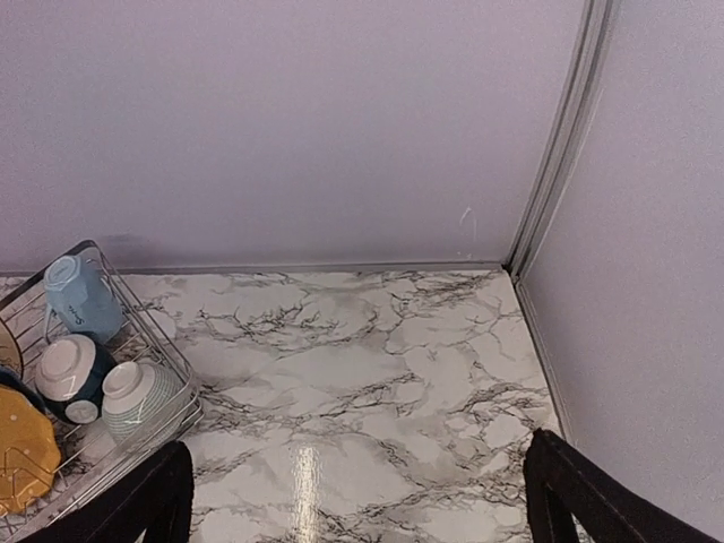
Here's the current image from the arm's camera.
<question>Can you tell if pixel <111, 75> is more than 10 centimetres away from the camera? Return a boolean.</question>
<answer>True</answer>
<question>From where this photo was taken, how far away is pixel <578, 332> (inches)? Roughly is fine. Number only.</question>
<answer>18</answer>
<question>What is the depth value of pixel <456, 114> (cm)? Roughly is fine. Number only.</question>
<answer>44</answer>
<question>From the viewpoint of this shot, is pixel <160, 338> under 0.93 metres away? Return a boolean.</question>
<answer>True</answer>
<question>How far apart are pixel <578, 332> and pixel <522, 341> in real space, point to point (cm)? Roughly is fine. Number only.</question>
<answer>8</answer>
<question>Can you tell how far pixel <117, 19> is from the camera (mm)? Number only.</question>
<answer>316</answer>
